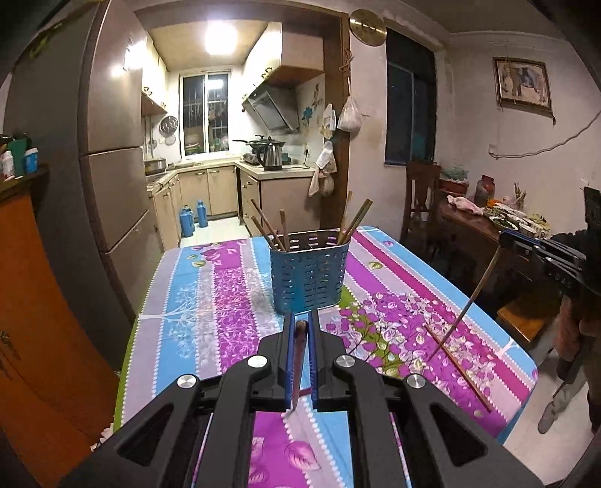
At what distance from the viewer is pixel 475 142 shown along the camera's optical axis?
1.564 metres

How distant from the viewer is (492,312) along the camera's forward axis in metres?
1.114

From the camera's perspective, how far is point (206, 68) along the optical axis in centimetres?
233.5

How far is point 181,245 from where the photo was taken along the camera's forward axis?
7.885 ft

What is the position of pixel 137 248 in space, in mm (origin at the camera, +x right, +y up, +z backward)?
(-725, 31, -848)

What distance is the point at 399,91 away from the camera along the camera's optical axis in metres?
1.476

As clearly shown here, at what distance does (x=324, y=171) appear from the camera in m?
1.603

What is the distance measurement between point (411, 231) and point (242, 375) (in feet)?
7.101

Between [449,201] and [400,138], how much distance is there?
2.568 ft

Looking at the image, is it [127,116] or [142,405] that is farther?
[127,116]

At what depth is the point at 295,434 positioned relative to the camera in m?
0.239

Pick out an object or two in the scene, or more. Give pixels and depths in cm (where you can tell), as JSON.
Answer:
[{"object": "cluttered side table", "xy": [483, 221], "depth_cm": 99.6}, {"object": "blue perforated utensil holder", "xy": [307, 270], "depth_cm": 40.9}, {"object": "refrigerator", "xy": [112, 168], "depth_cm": 62.1}, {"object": "brown chopstick", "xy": [298, 360]}, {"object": "wooden chair", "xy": [420, 198], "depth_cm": 190.3}, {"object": "orange cabinet", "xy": [33, 318]}]

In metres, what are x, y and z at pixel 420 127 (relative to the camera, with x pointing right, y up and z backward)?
(1.179, 1.253, -1.772)

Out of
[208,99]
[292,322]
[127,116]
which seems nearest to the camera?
[292,322]

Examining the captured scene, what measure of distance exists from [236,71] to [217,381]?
151.34 inches

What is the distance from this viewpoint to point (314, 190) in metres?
1.699

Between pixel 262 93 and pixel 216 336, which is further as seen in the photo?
pixel 262 93

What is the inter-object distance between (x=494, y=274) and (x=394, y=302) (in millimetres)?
1165
